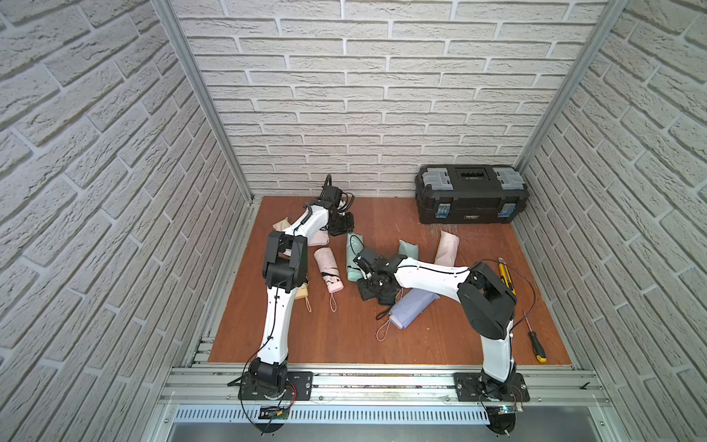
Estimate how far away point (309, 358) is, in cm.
80.5
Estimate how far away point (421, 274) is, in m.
0.600
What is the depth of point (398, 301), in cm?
90.3
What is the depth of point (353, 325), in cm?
87.0
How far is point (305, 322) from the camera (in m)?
0.875
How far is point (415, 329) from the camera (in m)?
0.865
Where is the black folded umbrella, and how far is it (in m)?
(381, 315), 0.884 m
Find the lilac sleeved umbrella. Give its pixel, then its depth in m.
(413, 303), 0.889 m
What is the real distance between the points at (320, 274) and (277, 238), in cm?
37.3
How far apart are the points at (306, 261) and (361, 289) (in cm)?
24.2
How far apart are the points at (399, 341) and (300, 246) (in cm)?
46.7
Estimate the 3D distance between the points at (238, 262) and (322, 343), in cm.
46.3
